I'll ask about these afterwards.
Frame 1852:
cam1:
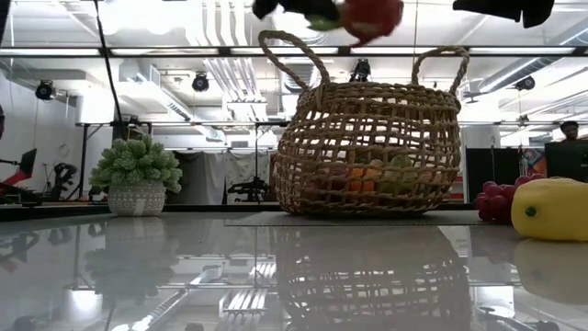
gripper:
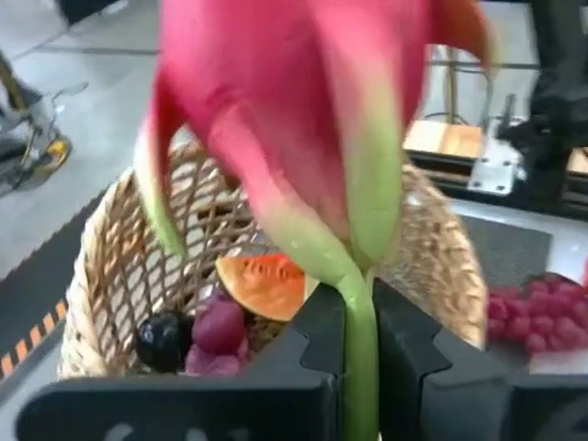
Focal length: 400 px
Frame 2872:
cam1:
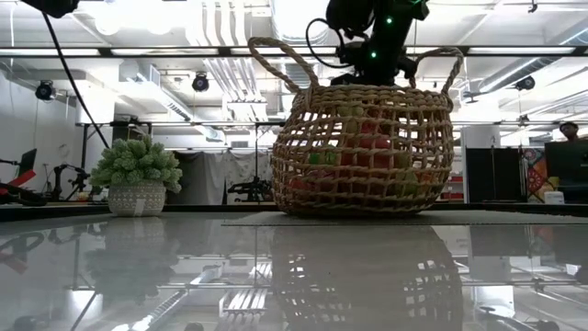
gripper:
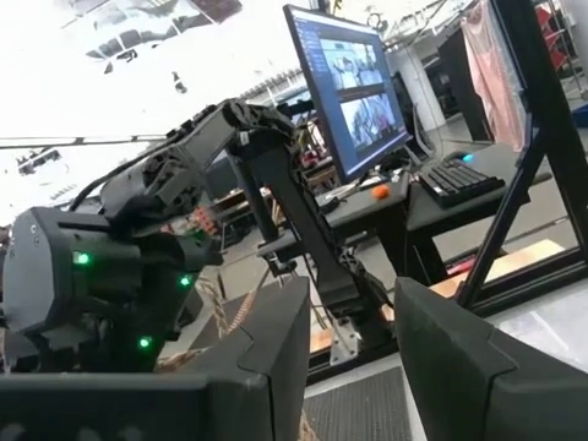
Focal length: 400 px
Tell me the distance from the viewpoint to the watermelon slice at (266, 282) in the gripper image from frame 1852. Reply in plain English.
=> It's about 0.368 meters away.
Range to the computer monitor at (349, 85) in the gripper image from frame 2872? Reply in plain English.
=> About 1.046 meters from the camera.
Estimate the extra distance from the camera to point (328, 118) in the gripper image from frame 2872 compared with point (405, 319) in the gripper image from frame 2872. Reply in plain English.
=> That's about 0.816 meters.
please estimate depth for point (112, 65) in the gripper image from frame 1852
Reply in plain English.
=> Approximately 3.677 meters.
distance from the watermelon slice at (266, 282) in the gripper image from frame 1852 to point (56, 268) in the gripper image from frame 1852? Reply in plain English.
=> Somewhere around 1.840 meters.
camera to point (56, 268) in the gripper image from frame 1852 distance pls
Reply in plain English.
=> That's 1.865 meters.
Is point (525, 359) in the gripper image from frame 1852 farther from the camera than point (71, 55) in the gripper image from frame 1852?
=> Nope
